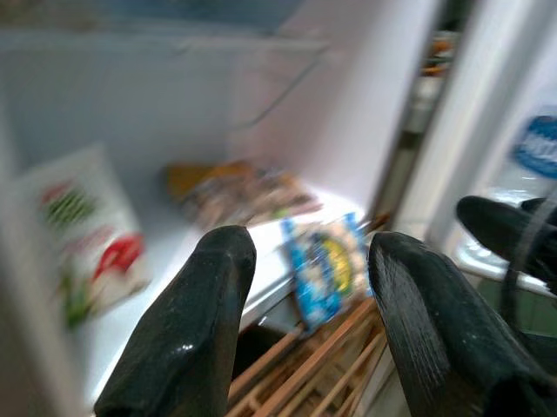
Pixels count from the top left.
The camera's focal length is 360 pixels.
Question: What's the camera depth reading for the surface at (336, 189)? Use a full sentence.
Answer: The scene depth at the surface at (336, 189) is 47.7 cm.

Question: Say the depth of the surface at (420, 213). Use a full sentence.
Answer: From where the picture was taken, the surface at (420, 213) is about 41.6 cm away.

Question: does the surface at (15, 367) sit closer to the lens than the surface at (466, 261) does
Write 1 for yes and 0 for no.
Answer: 1

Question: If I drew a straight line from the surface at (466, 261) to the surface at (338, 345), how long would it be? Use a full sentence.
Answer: The surface at (466, 261) and the surface at (338, 345) sit about 15.7 cm from each other.

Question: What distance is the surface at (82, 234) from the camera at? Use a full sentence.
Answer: From where the picture was taken, the surface at (82, 234) is about 24.1 cm away.

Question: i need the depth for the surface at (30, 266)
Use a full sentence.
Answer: The camera is separated from the surface at (30, 266) by 14.1 cm.

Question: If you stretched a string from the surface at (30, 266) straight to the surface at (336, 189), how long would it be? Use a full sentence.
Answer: The distance from the surface at (30, 266) to the surface at (336, 189) is 38.1 cm.

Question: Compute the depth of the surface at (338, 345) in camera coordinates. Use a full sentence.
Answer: The camera is separated from the surface at (338, 345) by 34.5 cm.

